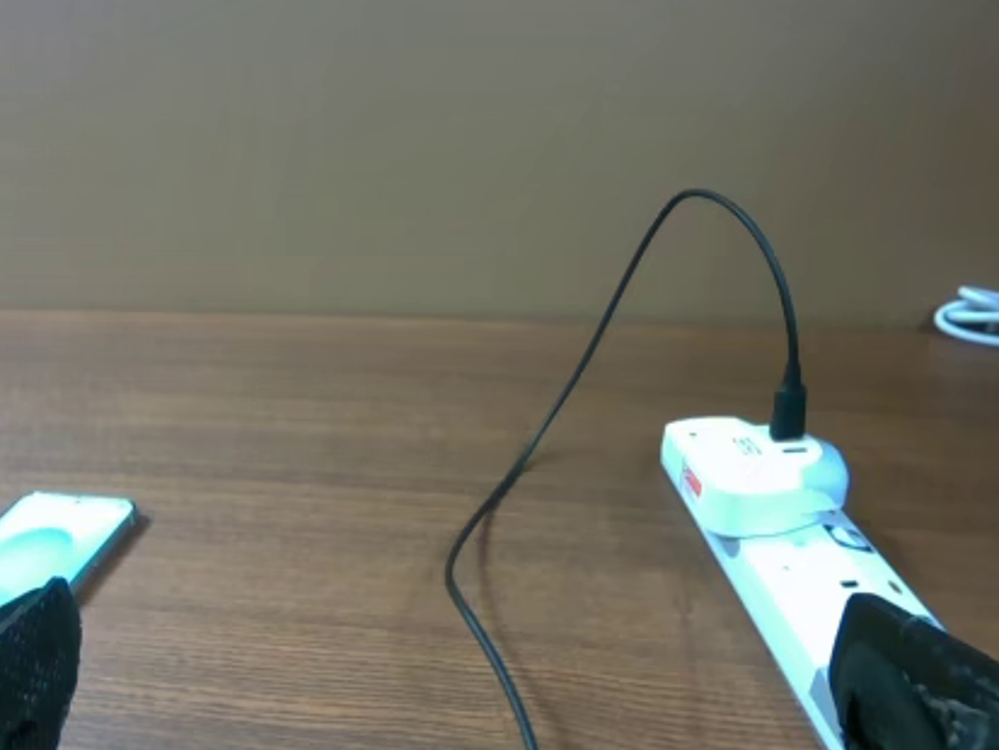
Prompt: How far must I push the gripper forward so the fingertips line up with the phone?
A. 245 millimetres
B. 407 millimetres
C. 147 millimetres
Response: A

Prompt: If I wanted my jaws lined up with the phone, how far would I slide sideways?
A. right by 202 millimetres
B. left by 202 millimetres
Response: B

